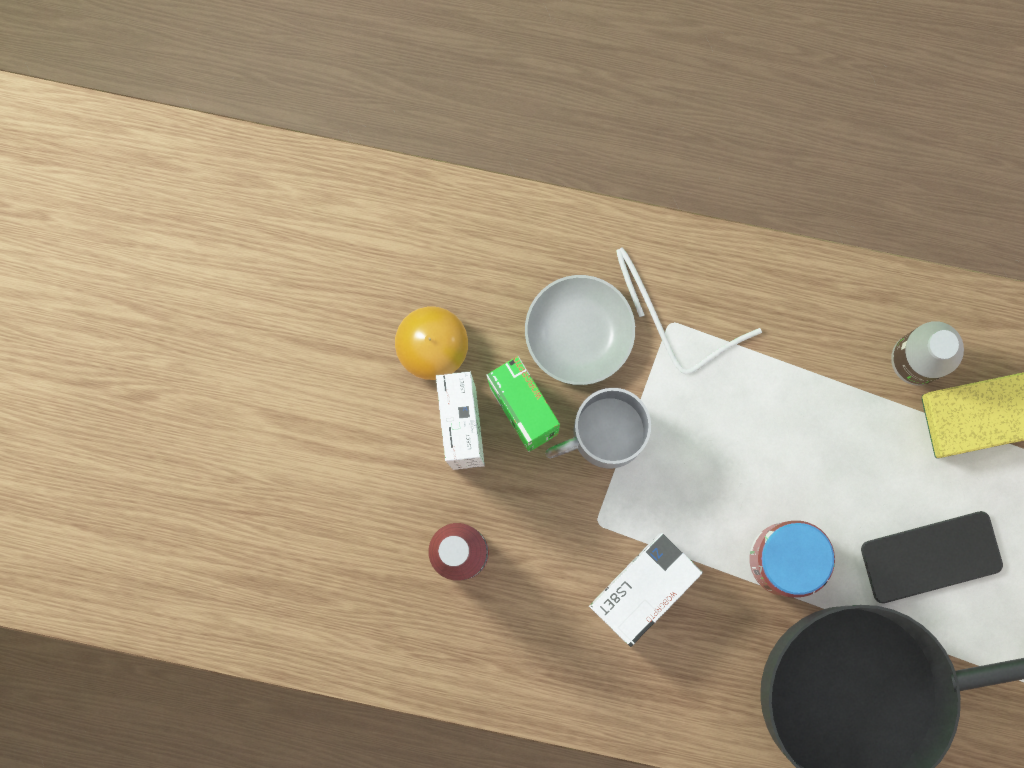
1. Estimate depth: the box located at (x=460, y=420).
That's 2.19 m.
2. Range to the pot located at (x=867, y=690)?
It's 2.34 m away.
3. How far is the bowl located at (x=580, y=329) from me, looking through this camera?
2.38 m or so.
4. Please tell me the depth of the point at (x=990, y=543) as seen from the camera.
It's roughly 2.35 m from the lens.
